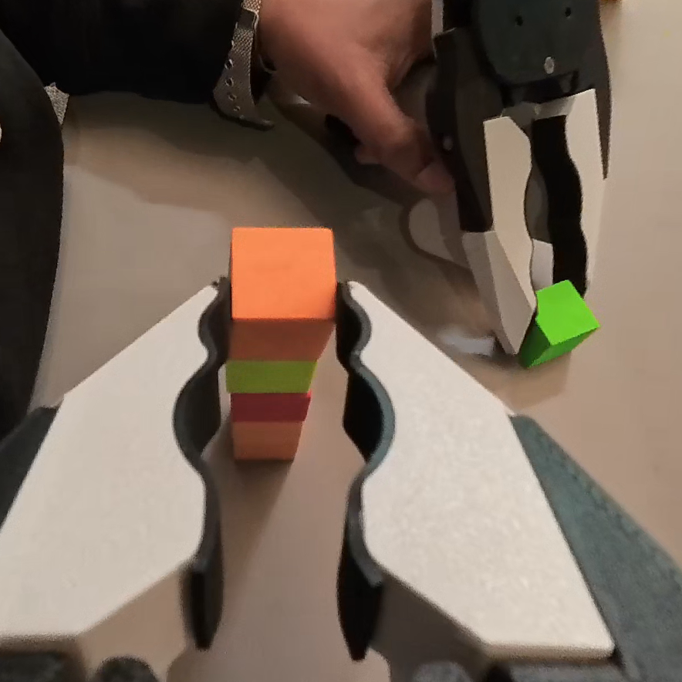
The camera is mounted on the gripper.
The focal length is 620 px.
I want to know how far pixel column 72, row 248 is from the camera.
[1] 24.4 inches
[2] 11.2 inches
[3] 52.9 inches
2
I want to know how far pixel column 325, row 41 is from the camera.
[1] 38.5 inches
[2] 19.9 inches
[3] 5.3 inches
[4] 10.2 inches
4
I want to know how far pixel column 153, row 310 is from the camera.
[1] 6.8 inches
[2] 10.9 inches
[3] 17.6 inches
2
